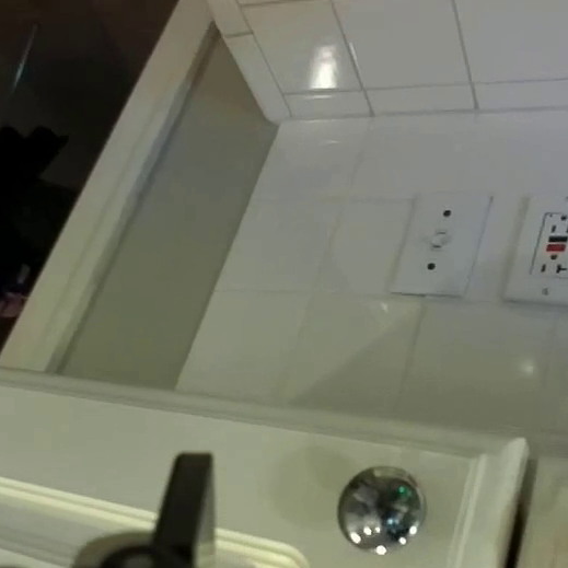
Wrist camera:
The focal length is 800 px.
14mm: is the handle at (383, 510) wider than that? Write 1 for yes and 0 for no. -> 1
